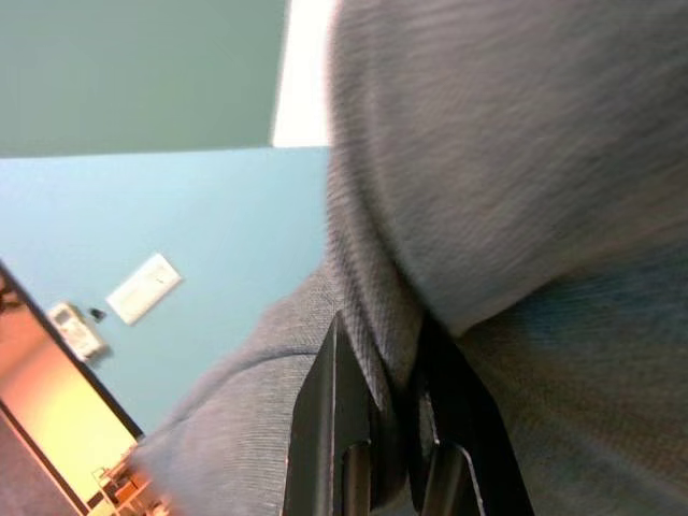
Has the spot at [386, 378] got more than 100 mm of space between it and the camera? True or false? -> false
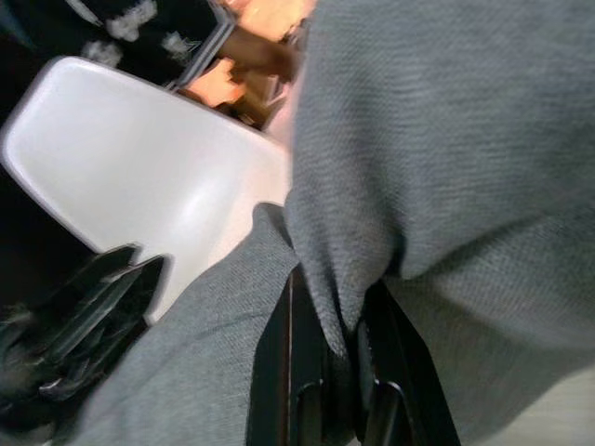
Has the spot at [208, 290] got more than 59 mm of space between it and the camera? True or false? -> true
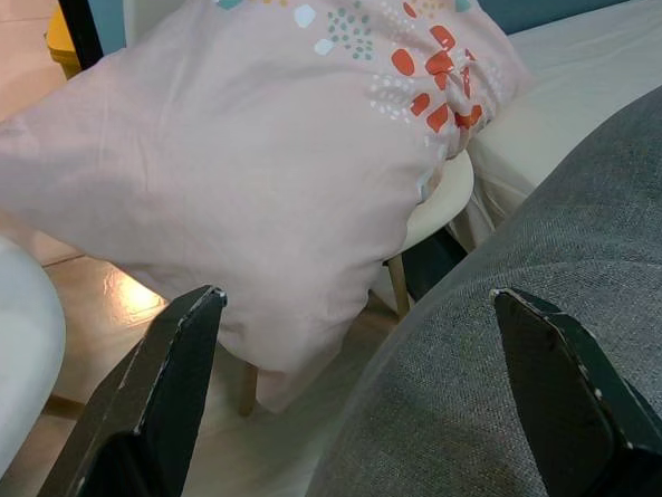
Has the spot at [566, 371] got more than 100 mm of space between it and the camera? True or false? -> false
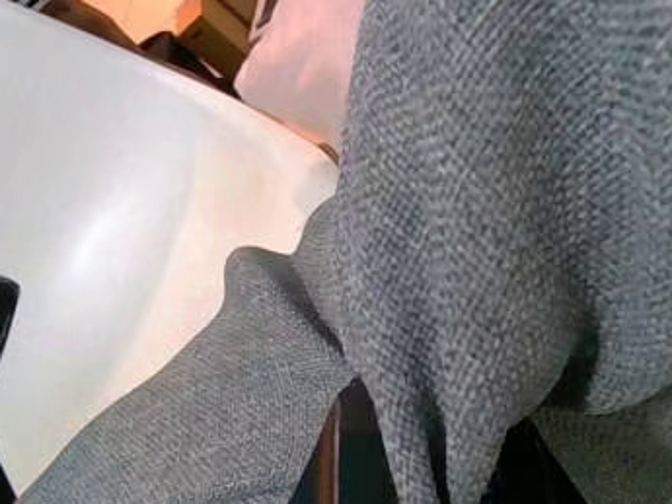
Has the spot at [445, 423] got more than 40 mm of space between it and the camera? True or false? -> true
